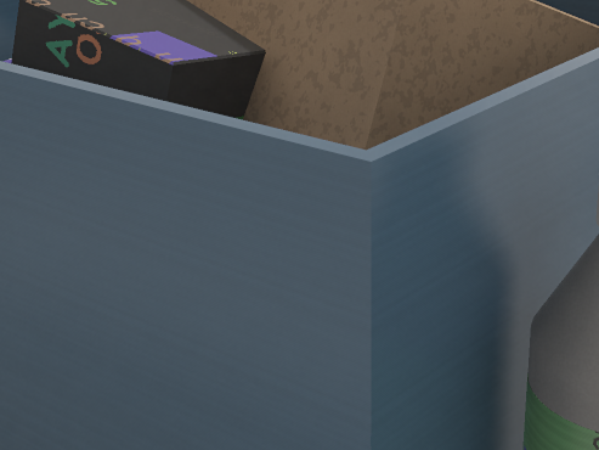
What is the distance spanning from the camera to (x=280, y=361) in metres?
0.330

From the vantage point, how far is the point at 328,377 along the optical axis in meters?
0.320

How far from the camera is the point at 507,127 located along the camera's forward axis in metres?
0.333

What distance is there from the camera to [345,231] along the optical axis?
30.0cm

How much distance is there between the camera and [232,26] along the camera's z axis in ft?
1.471

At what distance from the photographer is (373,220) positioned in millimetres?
294
